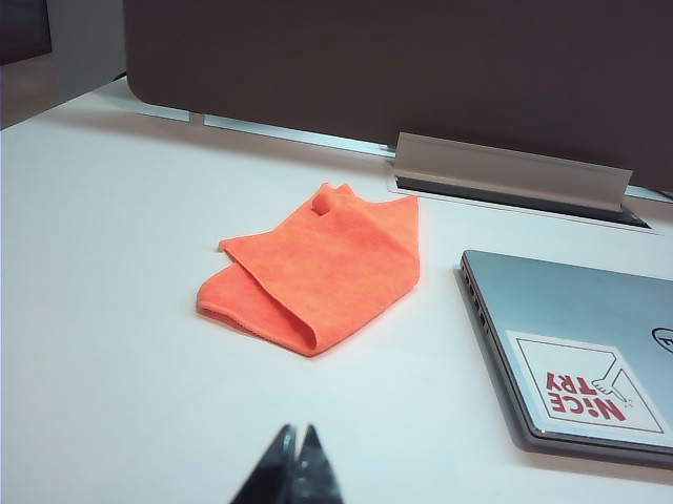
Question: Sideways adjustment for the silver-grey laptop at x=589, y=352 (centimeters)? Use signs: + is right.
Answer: +19.2

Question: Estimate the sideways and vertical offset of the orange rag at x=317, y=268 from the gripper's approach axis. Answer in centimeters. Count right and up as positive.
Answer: [-1.9, -14.1]

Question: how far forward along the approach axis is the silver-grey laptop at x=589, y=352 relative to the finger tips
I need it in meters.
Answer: 0.219

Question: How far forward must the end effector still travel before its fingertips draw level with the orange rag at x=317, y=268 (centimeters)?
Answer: 30.4

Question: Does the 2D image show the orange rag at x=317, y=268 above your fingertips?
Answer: yes

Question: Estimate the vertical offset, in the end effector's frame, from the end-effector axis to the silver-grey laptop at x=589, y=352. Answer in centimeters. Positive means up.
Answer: -16.2

